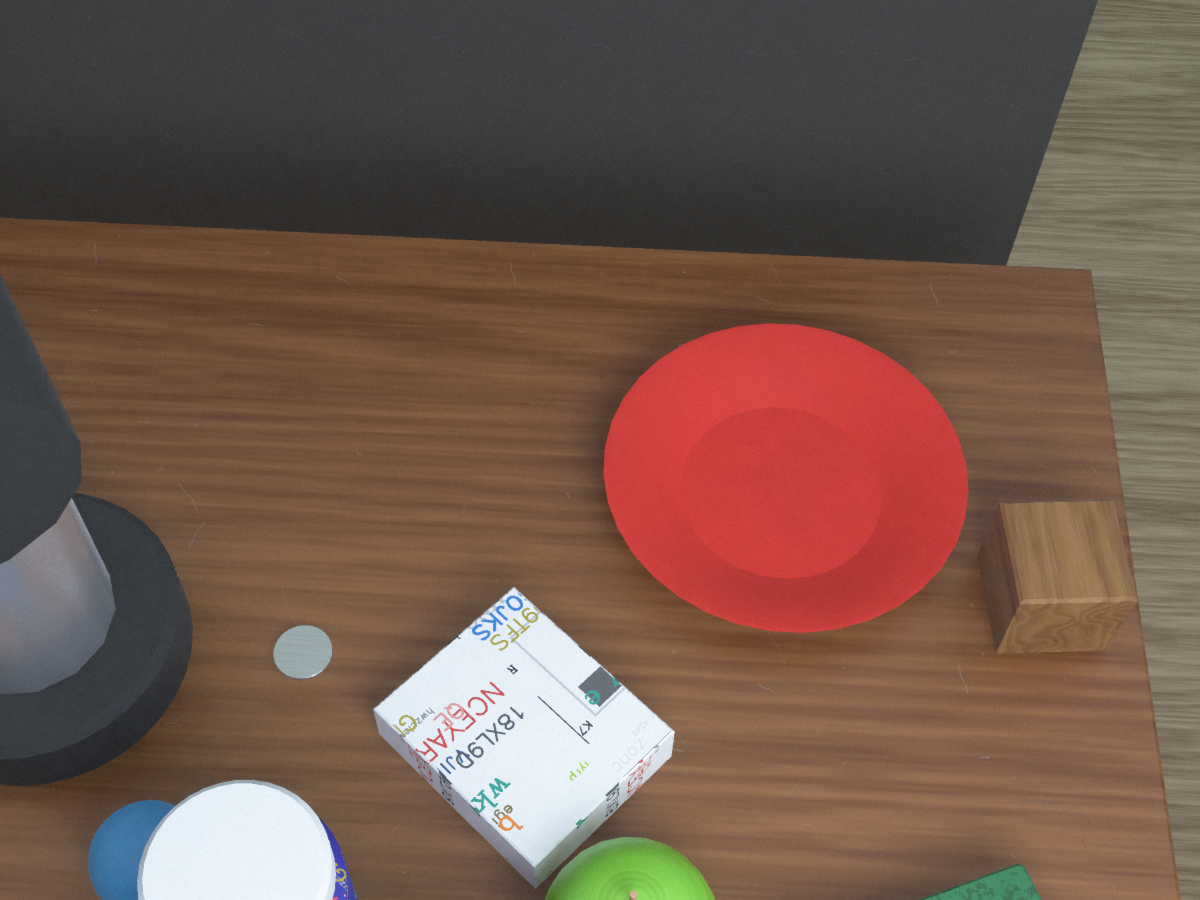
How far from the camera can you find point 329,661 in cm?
68.5

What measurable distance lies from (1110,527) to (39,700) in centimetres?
42.9

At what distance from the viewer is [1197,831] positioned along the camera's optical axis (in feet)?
4.361

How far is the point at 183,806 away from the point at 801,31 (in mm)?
549

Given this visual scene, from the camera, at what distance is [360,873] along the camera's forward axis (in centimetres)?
63.8

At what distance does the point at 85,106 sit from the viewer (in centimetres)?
96.0

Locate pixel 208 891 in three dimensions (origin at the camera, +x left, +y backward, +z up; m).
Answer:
(0.120, -0.507, -0.135)

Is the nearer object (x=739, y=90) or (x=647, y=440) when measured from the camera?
(x=647, y=440)

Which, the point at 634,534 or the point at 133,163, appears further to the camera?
the point at 133,163

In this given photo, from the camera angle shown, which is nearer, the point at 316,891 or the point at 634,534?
the point at 316,891

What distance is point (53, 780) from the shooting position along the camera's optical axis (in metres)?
0.651

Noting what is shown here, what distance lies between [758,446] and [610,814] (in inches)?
7.25

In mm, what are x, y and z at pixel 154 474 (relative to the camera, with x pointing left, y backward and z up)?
(197, -735, -11)

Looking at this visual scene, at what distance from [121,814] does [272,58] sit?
0.469 metres

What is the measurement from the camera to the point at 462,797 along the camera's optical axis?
2.065 ft

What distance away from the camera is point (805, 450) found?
29.20 inches

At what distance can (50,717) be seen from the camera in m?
0.634
